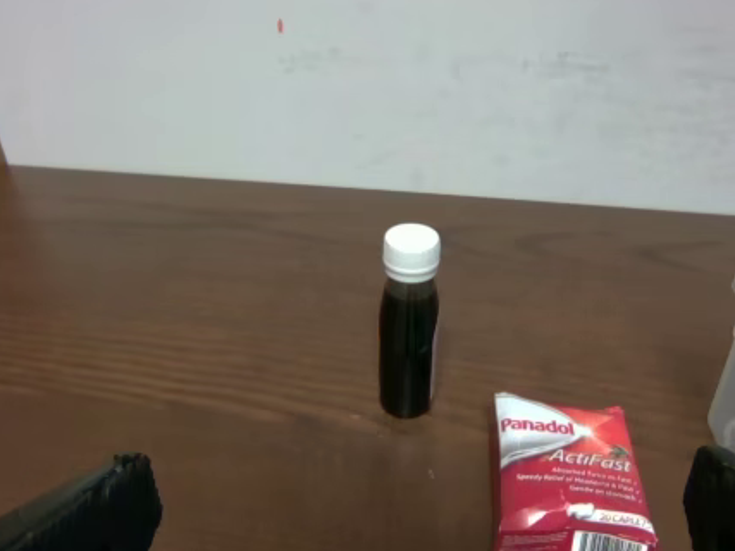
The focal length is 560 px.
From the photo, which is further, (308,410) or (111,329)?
(111,329)

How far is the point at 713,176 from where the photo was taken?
548 millimetres

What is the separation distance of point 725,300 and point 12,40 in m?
0.74

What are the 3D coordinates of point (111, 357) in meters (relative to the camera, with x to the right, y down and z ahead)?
(-0.173, 0.055, 0.390)

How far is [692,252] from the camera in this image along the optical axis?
0.50 m

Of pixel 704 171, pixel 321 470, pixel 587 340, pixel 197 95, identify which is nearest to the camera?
pixel 321 470

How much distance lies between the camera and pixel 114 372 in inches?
14.80

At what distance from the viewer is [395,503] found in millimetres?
283

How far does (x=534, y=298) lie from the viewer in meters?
0.44

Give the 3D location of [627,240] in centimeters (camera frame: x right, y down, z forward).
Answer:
(25.0, -3.4, 52.0)

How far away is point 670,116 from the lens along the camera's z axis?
526 mm

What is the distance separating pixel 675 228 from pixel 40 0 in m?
0.68

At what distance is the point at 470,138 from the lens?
1.890 ft

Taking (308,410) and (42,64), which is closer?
(308,410)

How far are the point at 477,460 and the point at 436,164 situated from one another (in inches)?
14.49

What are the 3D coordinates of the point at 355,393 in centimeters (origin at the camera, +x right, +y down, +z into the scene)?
(-0.7, 7.4, 35.3)

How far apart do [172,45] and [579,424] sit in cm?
53.2

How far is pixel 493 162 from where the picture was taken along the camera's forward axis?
1.919 ft

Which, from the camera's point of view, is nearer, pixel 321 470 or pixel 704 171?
pixel 321 470

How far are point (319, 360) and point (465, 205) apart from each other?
0.28 meters

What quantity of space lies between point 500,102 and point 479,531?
418 millimetres

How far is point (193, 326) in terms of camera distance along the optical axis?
41.7 centimetres

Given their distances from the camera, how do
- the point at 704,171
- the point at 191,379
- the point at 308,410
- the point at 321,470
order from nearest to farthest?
the point at 321,470
the point at 308,410
the point at 191,379
the point at 704,171
